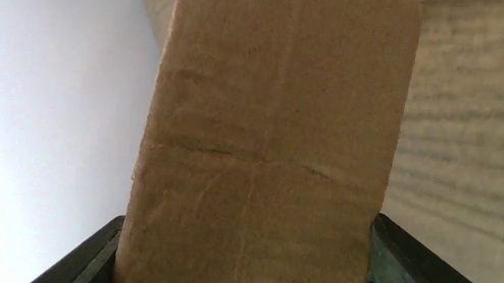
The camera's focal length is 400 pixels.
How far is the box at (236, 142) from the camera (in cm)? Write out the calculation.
Real size ≈ 5.2 cm
Opposite edges: (147, 123), (388, 176)
Size in the image = √((388 - 147)² + (176 - 123)²) = 247 px
Depth = focal length · real size / size in the image = 400 · 5.2 / 247 = 8.4 cm
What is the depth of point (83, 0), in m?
0.662
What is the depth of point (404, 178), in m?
0.216
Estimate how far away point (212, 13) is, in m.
0.077
